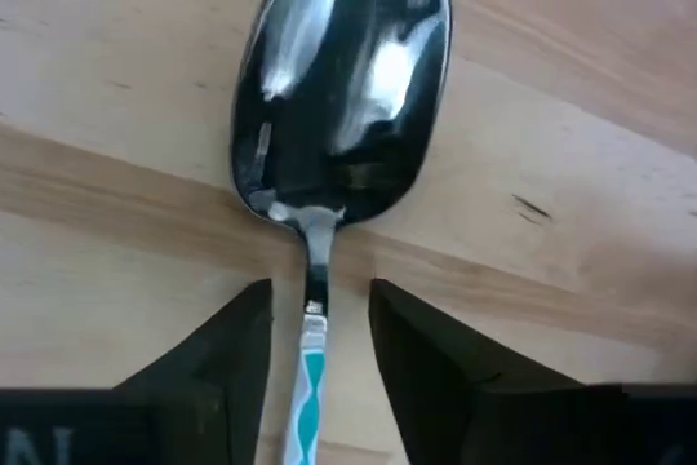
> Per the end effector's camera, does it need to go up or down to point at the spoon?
The answer is up.
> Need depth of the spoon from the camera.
Approximately 2.9 inches.
